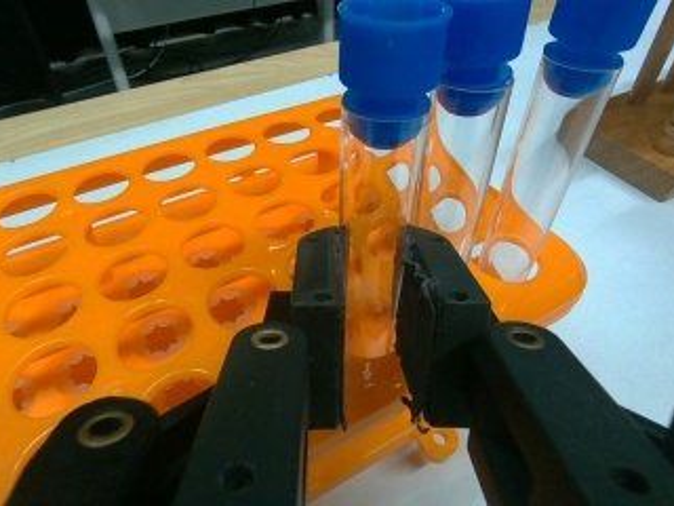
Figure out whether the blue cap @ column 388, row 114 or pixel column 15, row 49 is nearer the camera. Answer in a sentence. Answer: The nearer one is the blue cap @ column 388, row 114.
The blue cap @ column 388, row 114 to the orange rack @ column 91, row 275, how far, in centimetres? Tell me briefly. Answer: Around 9.7 centimetres, point to point.
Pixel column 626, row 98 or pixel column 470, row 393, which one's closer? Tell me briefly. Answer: Pixel column 470, row 393, I think.
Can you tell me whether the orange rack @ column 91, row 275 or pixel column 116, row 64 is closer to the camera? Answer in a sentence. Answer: Pretty sure it's the orange rack @ column 91, row 275.
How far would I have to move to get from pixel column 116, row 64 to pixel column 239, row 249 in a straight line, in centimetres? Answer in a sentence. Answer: That's roughly 155.5 centimetres.
